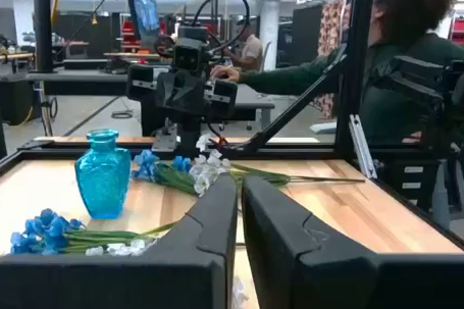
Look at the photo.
Should an alarm that triggers when the teal vase is left of the gripper in the camera view stay silent?
=> no
Moving the teal vase the greatest distance sideways to touch a side border, which border, right or left, would it touch?
=> right
